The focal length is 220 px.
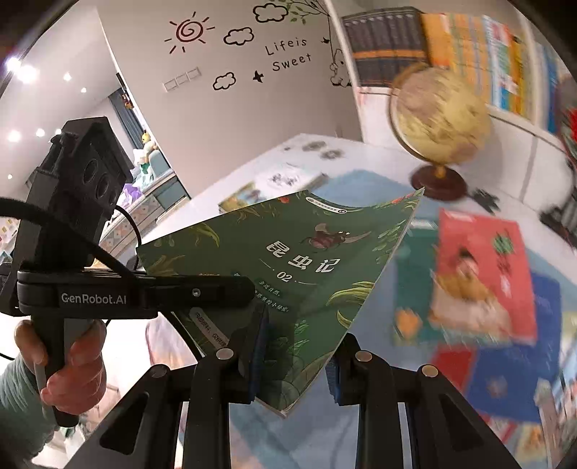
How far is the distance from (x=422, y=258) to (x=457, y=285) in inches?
2.67

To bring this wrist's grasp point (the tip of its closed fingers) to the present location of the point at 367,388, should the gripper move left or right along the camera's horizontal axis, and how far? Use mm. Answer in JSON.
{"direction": "right", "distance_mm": 23}

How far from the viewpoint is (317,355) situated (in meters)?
0.09

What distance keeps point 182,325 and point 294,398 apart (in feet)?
0.26

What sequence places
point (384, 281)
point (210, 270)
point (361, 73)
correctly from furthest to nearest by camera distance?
point (361, 73) > point (384, 281) > point (210, 270)

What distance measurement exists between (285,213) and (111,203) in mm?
163

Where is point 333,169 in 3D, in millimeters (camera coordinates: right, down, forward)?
(109, -222, 538)

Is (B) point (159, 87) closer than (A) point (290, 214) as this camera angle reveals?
No

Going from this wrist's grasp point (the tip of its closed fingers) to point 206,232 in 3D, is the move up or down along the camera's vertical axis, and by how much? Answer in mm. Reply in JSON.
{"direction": "up", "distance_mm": 56}

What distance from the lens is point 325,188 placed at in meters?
0.47

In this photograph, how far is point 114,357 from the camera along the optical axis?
33.1cm

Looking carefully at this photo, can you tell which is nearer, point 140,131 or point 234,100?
point 234,100

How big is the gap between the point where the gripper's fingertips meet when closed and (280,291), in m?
0.02

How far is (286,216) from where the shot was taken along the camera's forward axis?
0.695 ft

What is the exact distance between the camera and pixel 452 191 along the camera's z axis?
0.35 m

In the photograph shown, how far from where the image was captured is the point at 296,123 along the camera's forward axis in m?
1.61

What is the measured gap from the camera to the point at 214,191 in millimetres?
666

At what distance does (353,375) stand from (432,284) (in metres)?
0.24

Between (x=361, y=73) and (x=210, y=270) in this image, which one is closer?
(x=210, y=270)

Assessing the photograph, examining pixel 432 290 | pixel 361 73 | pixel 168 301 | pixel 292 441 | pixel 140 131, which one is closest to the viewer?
pixel 168 301

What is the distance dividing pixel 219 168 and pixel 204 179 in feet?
0.45

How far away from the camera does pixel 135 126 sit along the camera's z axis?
290.2 centimetres

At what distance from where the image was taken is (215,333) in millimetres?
120

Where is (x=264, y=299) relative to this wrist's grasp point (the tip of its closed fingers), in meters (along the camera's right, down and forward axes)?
(-0.018, -0.008, 0.011)

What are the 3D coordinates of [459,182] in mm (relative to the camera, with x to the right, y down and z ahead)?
(361, -157, 358)

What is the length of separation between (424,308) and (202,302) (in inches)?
9.75

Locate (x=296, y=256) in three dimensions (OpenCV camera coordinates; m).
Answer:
(0.004, 0.000, 0.169)
